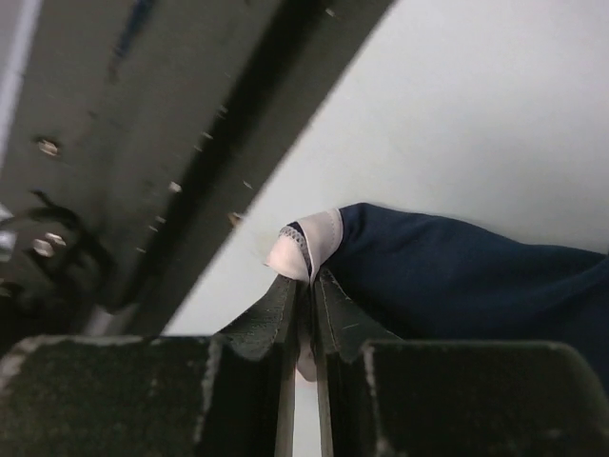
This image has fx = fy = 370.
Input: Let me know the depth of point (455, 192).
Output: 13.1 cm
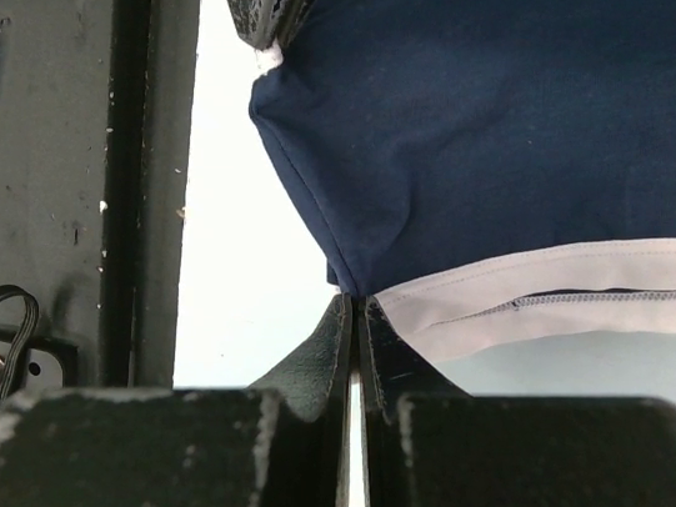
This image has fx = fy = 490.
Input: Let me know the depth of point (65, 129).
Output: 21.0 cm
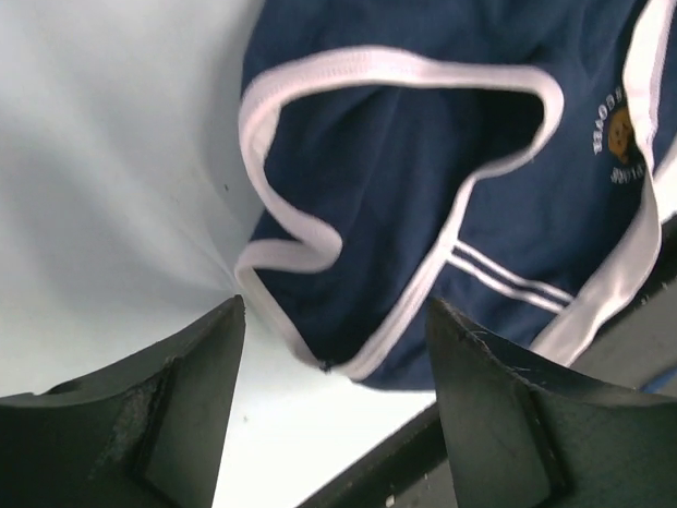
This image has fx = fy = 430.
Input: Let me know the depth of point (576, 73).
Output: 15.6 cm
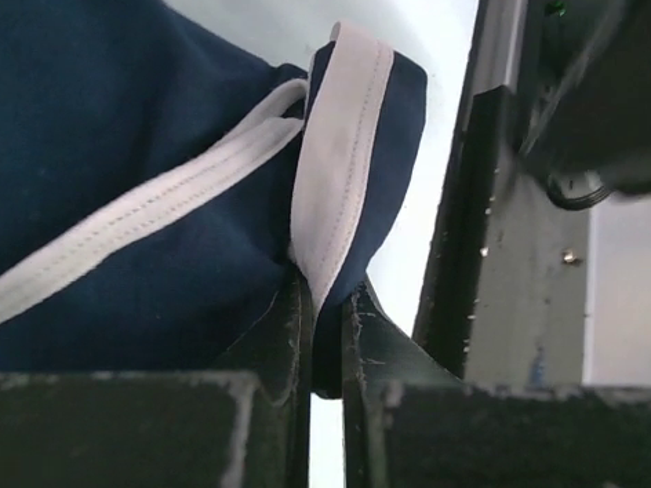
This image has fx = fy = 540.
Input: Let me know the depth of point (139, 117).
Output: 11.9 cm
